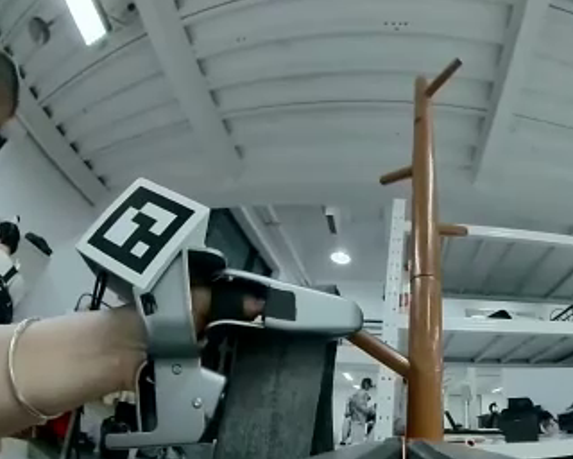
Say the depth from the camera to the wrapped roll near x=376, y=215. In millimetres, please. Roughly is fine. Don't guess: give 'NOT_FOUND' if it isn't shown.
NOT_FOUND
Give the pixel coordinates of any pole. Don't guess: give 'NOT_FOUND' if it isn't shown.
x=421, y=273
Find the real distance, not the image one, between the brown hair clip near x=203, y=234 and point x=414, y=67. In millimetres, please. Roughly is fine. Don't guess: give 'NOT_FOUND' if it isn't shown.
NOT_FOUND
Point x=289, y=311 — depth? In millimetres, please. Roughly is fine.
169
